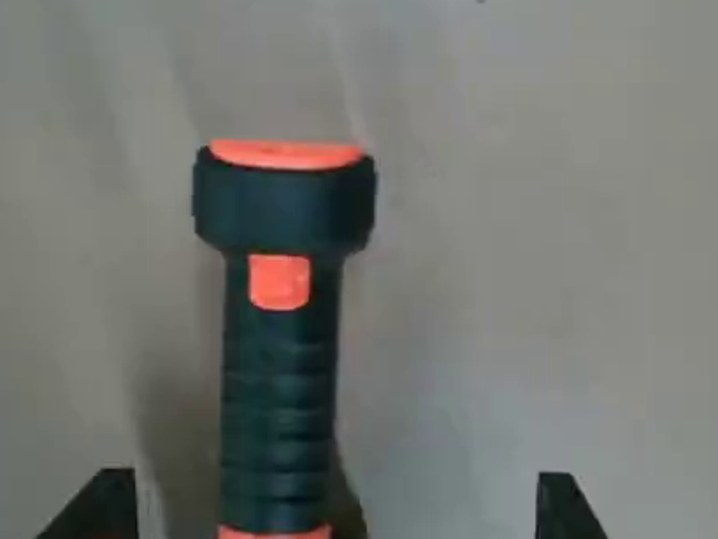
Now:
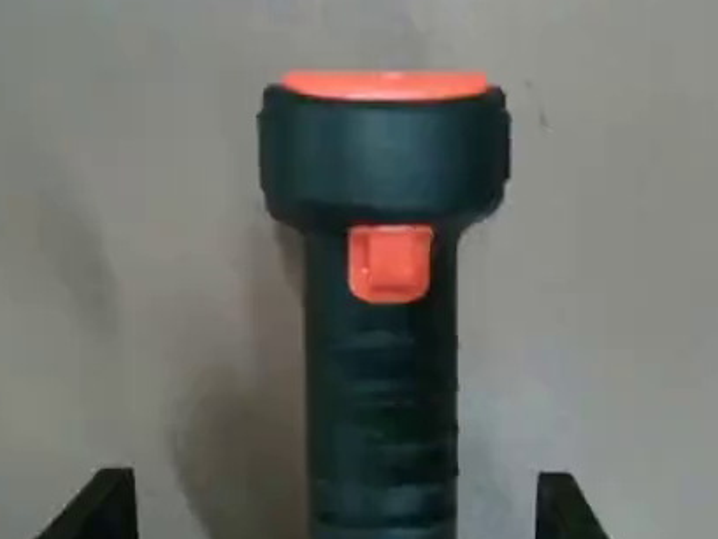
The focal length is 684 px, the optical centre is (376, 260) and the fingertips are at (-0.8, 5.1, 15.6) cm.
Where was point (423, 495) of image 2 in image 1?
[300, 451]
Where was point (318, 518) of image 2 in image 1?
[223, 463]
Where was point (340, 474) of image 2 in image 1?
[240, 431]
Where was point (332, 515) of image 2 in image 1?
[233, 461]
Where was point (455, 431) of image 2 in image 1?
[332, 404]
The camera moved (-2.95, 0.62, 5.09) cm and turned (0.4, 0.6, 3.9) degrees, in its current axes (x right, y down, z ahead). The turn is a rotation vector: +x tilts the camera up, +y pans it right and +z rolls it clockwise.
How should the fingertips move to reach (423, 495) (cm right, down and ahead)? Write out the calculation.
Same point in image 1: (300, 451)
Lens distortion: small
Corrected for the turn = (300, 451) rotated by (-0.4, -0.6, -3.9) degrees = (306, 461)
Parallax in x = 306 - 423 = -117 px
Pixels from centre = 306 - 376 = -70 px
Depth = (focal length * move right - pixels from centre * move ahead) / parallax = (684 * (-2.95) - (-70) * 5.09) / (-117) = (-2017.8 - (-356.3)) / (-117) = -1661.5 / (-117) = 14.2 cm
Right of the camera = (x - centre x) * depth / focal length = (423 - 376) * 14.2 / 684 = 1.0 cm
Down from the camera = (y - centre y) * depth / focal length = (495 - 260) * 14.2 / 684 = 4.9 cm
From the fingertips = (right, down, depth) - fingertips = (1.0, 4.9, 14.2) - (-0.8, 5.1, 15.6) = (1.8, -0.2, -1.4) cm
Between the fingers? yes
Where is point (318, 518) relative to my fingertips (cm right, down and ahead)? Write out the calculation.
Same point in image 1: (223, 463)
Lens distortion: small
Corrected for the turn = (223, 463) rotated by (-0.4, -0.6, -3.9) degrees = (230, 479)
Parallax in x = 230 - 318 = -88 px
Pixels from centre = 230 - 376 = -146 px
Depth = (focal length * move right - pixels from centre * move ahead) / parallax = (684 * (-2.95) - (-146) * 5.09) / (-88) = (-2017.8 - (-743.14)) / (-88) = -1274.66 / (-88) = 14.5 cm
Right of the camera = (x - centre x) * depth / focal length = (318 - 376) * 14.5 / 684 = -1.2 cm
Down from the camera = (y - centre y) * depth / focal length = (518 - 260) * 14.5 / 684 = 5.5 cm
From the fingertips = (right, down, depth) - fingertips = (-1.2, 5.5, 14.5) - (-0.8, 5.1, 15.6) = (-0.4, 0.4, -1.1) cm
Between the fingers? yes
